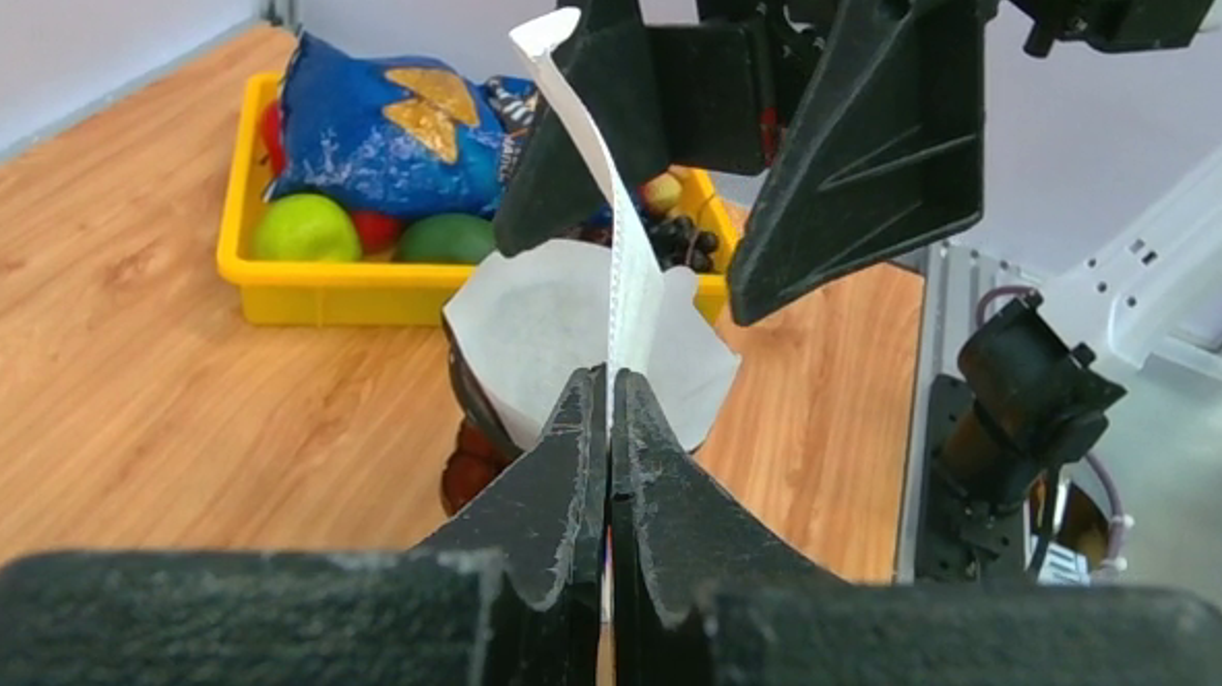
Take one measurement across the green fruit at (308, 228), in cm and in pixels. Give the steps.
True span: about 6.3 cm
Edges: (255, 228), (354, 228)
Span in the image = 354 - 255 = 99 px
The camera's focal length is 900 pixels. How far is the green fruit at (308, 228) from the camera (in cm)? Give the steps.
Depth = focal length * true span / span in the image = 900 * 6.3 / 99 = 57.3 cm
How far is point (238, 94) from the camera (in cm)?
80.8
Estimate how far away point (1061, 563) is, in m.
0.603
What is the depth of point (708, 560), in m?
0.075
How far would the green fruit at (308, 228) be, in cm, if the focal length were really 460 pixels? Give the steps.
Depth = focal length * true span / span in the image = 460 * 6.3 / 99 = 29.3 cm
